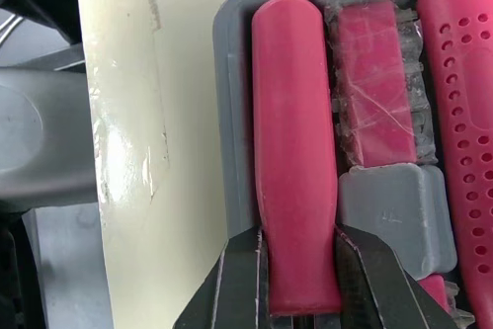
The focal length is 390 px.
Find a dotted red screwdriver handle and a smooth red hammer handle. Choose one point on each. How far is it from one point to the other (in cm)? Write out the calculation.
Dotted red screwdriver handle: pixel (482, 177), depth ≈ 9.6 cm
Smooth red hammer handle: pixel (290, 146), depth ≈ 9.4 cm
Offset across the image ≈ 4.9 cm
Depth offset = 9.6 - 9.4 = 0.2 cm
Straight-line distance = √(offset across the image² + depth offset²) = √(4.9² + 0.2²) = 4.9 cm
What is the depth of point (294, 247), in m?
0.088
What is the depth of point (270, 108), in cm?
9.9
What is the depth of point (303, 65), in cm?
10.0
